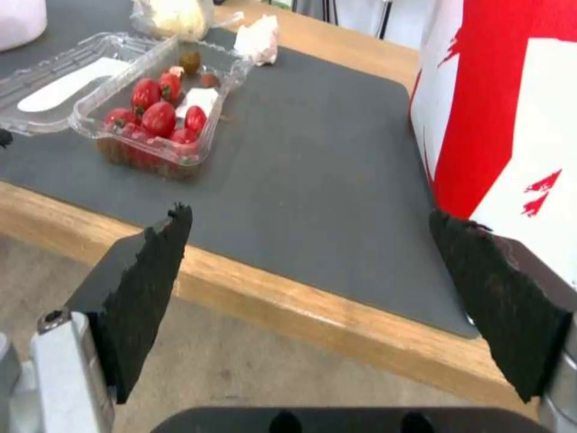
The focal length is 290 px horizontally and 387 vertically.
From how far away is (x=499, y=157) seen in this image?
17.9 centimetres

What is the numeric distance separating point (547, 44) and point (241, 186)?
0.212 meters

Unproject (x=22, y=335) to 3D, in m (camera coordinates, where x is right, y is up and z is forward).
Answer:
(-0.754, -0.252, 0.819)

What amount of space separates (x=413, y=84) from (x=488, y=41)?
40.7 cm

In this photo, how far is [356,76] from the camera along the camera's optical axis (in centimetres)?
49.7

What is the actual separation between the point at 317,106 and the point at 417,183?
0.492 ft

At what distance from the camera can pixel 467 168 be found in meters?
0.205

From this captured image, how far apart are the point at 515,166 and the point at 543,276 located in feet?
0.374

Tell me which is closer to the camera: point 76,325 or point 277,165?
point 76,325

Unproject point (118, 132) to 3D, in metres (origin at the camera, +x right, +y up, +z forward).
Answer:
(-0.130, 0.048, 0.222)

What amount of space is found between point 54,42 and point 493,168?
1.547 ft

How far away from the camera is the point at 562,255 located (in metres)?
0.177

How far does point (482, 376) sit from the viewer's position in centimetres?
18.6

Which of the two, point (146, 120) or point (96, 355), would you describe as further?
point (146, 120)

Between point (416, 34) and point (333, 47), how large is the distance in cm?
262.9

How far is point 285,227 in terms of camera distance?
23.6 centimetres

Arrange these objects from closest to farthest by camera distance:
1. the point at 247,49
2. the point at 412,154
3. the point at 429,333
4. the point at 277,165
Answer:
the point at 429,333 → the point at 277,165 → the point at 412,154 → the point at 247,49

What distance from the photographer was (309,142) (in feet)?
1.070

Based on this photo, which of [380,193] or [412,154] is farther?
[412,154]

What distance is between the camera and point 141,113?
0.270 m

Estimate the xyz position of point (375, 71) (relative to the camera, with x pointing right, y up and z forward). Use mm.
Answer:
(164, 206, 553)

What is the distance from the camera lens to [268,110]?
1.171 feet

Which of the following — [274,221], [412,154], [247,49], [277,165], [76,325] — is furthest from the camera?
[247,49]
